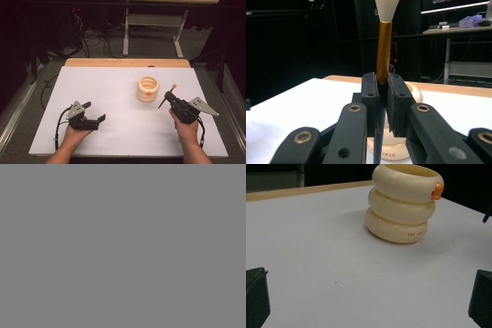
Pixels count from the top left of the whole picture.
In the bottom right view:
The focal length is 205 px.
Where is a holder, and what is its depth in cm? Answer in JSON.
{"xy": [402, 203], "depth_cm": 28.1}
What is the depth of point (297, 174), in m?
1.741
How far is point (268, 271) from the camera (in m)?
0.208
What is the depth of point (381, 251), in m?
0.297
